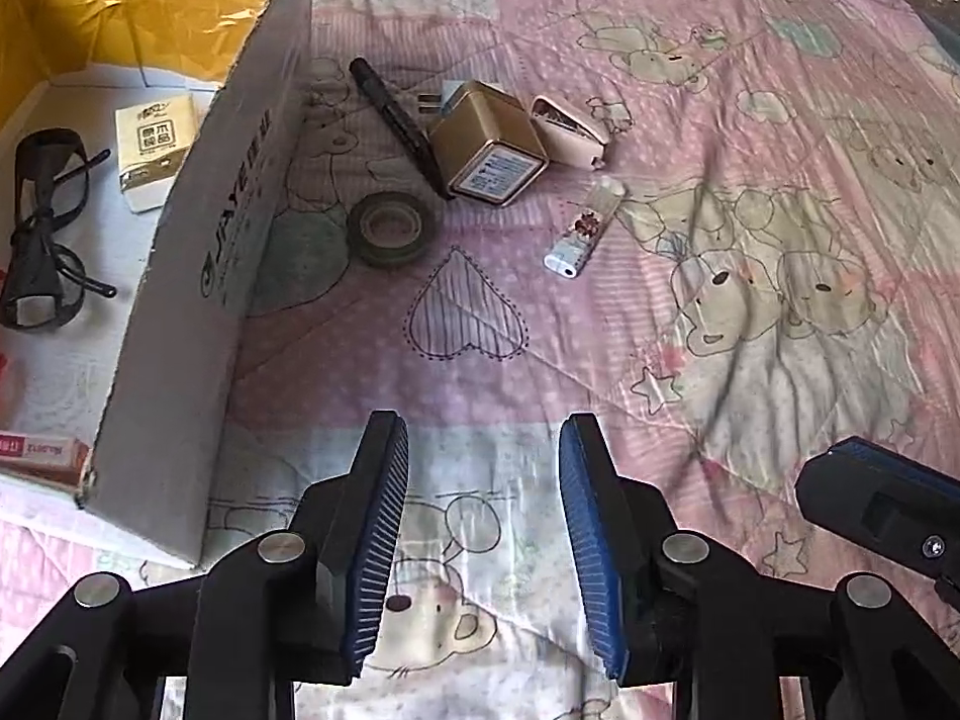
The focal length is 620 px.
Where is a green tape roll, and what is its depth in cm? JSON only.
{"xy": [388, 225], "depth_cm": 33.7}
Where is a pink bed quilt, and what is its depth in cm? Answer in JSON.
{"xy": [832, 247], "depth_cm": 38.4}
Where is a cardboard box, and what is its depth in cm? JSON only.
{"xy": [68, 37], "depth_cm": 33.3}
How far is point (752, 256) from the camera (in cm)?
36.6
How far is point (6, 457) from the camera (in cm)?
19.5
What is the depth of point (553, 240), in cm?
35.2
